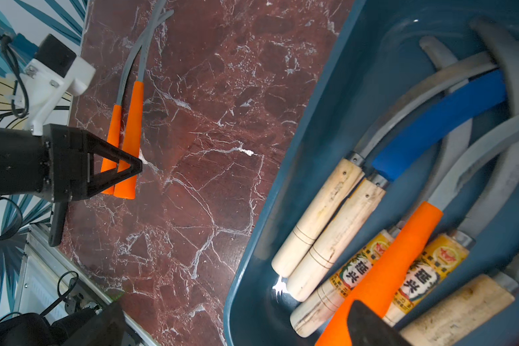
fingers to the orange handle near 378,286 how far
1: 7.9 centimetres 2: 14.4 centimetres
2
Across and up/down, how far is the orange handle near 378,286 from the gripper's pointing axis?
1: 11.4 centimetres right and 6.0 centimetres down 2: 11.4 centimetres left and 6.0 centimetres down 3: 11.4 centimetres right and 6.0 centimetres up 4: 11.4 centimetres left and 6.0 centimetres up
1
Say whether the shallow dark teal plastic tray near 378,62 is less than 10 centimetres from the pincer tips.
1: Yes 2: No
2
